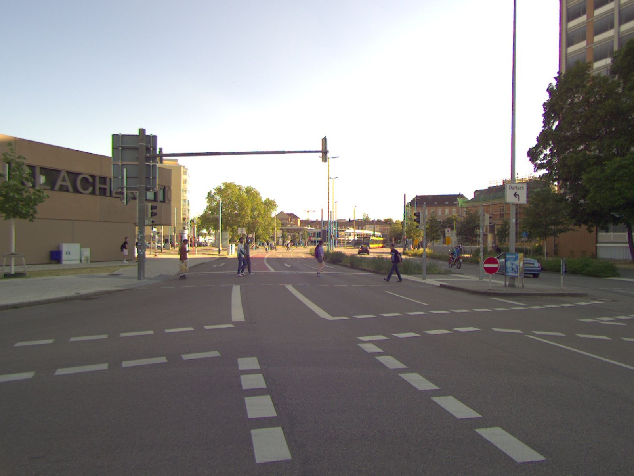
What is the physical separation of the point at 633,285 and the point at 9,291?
79.1 ft

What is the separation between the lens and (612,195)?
27064mm

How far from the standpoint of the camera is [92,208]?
1092 inches

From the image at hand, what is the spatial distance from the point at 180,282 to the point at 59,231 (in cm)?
1645

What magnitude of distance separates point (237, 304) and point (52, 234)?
2240 cm

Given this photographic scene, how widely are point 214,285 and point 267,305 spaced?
4.65 meters

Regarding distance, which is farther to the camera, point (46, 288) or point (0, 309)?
point (46, 288)

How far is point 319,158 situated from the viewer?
18.3 meters

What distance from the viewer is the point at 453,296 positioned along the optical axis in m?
11.8

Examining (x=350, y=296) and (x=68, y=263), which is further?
(x=68, y=263)

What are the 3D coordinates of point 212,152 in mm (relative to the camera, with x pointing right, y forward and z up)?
(-4563, 17066, 3579)

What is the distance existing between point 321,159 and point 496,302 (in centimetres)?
1027

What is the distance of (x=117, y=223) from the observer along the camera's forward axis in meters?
29.5

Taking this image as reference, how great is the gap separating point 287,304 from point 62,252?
22758 millimetres

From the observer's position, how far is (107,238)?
28.7m

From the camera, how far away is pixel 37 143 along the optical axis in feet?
80.4

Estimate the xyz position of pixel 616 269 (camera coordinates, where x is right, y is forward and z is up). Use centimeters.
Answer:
(1880, 2487, -191)

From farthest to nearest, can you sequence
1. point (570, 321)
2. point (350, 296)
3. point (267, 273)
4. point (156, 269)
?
point (156, 269) → point (267, 273) → point (350, 296) → point (570, 321)

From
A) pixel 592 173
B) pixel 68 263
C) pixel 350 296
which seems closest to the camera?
pixel 350 296

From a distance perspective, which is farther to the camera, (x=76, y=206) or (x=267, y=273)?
(x=76, y=206)

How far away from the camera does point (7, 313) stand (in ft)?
26.3

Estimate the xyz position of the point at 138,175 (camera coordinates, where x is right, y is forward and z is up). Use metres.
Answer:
(-7.53, 16.34, 2.53)

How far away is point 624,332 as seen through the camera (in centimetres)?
736
